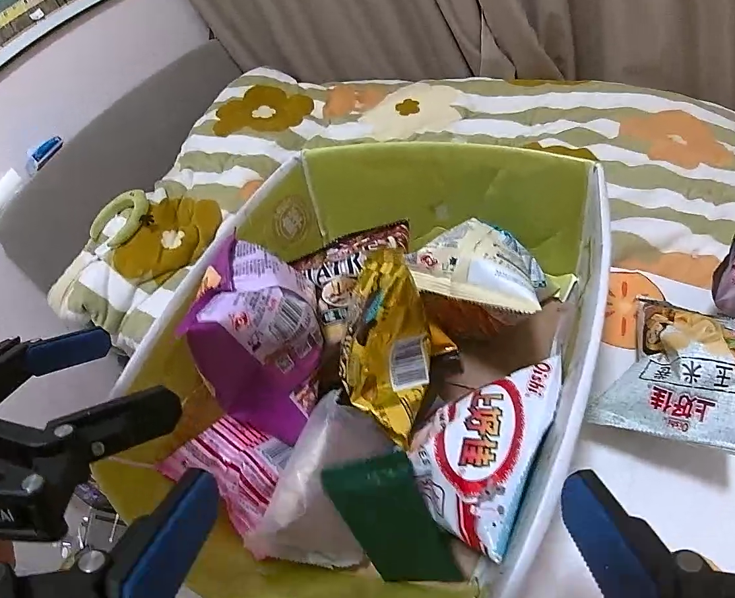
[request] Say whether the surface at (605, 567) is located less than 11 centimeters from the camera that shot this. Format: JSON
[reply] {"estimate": true}
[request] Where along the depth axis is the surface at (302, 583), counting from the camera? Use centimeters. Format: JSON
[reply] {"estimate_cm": 17.6}
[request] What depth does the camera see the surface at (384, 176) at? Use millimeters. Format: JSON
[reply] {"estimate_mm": 330}
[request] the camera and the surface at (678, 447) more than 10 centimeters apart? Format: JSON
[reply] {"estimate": true}
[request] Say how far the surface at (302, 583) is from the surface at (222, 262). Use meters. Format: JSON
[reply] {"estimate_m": 0.206}
